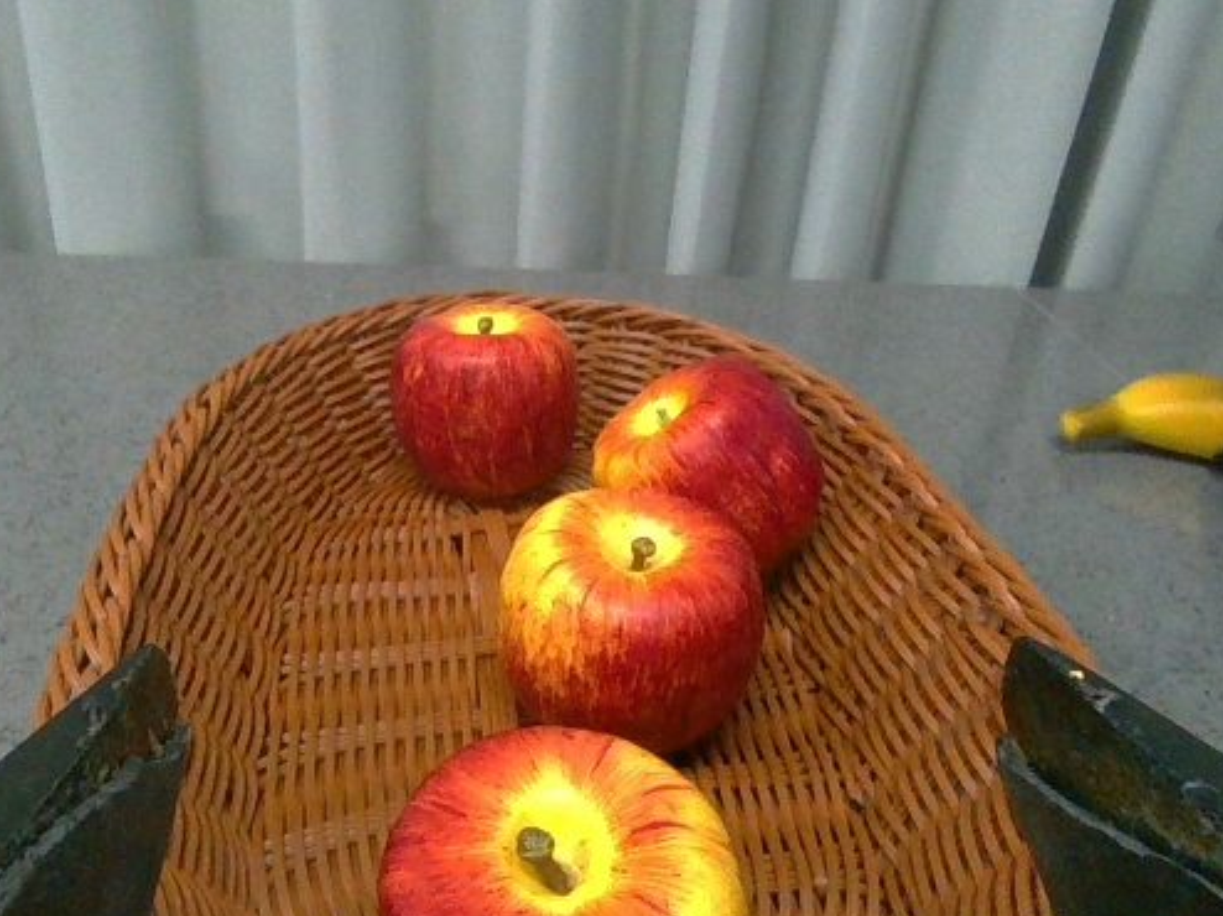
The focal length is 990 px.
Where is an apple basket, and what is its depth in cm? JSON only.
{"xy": [315, 592], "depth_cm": 33.4}
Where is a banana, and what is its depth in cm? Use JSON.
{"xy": [1184, 414], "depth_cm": 43.6}
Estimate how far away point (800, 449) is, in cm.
30.2
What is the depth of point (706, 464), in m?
0.290
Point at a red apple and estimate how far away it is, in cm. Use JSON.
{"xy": [486, 370], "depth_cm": 34.0}
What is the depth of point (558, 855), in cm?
17.8
